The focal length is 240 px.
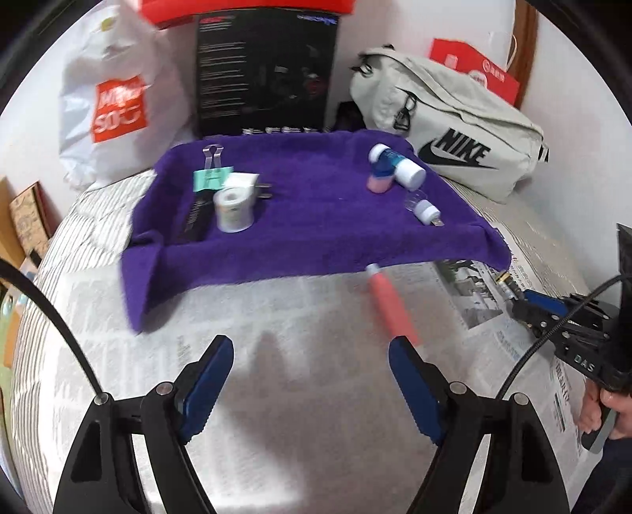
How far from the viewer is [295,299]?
0.175 metres

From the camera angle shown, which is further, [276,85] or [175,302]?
[276,85]

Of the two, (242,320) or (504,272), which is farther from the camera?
(504,272)

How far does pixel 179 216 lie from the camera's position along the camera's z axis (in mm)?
212

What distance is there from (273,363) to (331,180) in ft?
0.714

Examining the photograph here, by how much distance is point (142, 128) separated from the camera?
215 mm

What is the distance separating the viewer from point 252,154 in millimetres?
283

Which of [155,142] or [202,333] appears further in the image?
[155,142]

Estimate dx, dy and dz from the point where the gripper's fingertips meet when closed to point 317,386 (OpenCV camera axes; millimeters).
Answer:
(4, 33, 6)

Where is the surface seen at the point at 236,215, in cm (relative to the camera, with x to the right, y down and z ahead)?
(-6.3, -5.0, 19.2)

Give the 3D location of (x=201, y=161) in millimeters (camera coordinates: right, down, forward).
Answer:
(-141, -144, 262)

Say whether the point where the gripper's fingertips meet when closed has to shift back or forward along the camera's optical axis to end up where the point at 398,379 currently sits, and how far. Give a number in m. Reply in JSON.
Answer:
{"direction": "back", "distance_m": 0.035}

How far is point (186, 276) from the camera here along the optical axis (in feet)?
0.520

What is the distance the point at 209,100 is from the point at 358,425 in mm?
420

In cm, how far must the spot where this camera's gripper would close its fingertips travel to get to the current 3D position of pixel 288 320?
3.7

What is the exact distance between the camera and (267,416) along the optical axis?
0.121 metres

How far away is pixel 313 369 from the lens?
0.470 ft

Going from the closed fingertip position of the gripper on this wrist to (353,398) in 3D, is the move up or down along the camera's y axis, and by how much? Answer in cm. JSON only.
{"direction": "down", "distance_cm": 4.0}

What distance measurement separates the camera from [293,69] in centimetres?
26.5

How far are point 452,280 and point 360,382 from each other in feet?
0.446

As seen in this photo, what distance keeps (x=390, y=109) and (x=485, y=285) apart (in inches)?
11.13

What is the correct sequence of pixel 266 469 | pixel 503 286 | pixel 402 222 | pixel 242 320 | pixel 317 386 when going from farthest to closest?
pixel 402 222
pixel 503 286
pixel 242 320
pixel 317 386
pixel 266 469

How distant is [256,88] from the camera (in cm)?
27.7

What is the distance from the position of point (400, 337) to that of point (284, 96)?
36.9 cm

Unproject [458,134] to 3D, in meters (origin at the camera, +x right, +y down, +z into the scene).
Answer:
(0.223, -0.214, 0.276)

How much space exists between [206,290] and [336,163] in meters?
0.237

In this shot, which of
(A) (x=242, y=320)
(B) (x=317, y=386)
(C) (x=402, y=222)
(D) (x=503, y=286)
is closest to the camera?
(B) (x=317, y=386)
